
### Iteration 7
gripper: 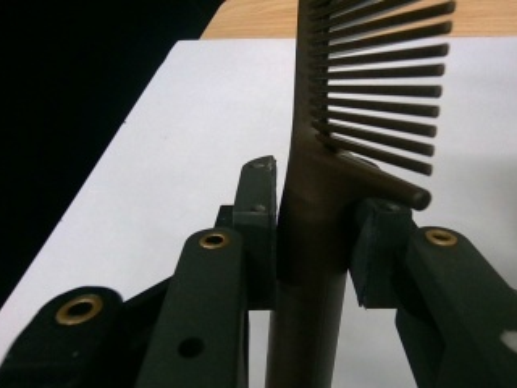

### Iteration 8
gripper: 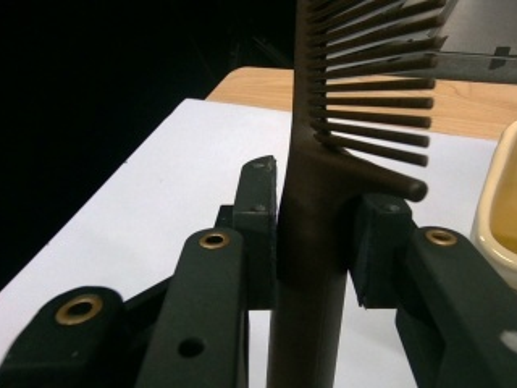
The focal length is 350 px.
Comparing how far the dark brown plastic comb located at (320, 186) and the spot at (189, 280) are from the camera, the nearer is the spot at (189, 280).
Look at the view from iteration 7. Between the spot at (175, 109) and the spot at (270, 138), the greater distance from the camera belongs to the spot at (175, 109).
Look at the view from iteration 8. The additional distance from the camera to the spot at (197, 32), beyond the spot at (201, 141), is 33.3 inches.
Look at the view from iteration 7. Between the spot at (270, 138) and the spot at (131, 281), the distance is 6.5 inches.
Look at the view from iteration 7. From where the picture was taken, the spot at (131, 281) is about 11.6 inches away.
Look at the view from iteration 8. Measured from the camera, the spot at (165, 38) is 45.8 inches away.
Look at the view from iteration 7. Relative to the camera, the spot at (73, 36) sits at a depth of 35.5 inches.
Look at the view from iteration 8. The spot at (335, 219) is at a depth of 3.5 inches.
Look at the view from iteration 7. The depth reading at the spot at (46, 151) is 34.5 inches.
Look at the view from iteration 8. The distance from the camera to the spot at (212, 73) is 53.2 inches.
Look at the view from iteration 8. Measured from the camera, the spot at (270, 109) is 17.3 inches away.
